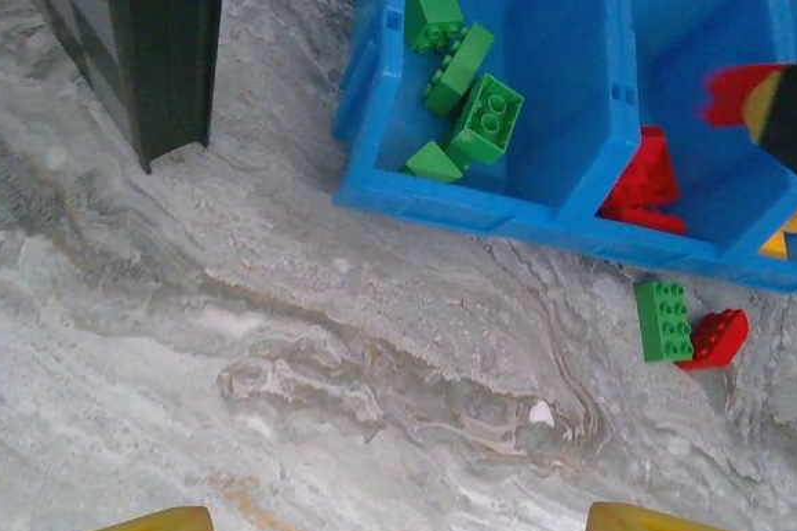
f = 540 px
Drawing a vertical line through the red lego @ x=719, y=338, how many of the green brick @ x=486, y=124 and the red lego @ x=719, y=338 lie strictly to its right in the picture: none or one?
none

From the camera's viewpoint, would 'go left of the red lego @ x=719, y=338' be a good hint for finding the green brick @ x=486, y=124?
yes

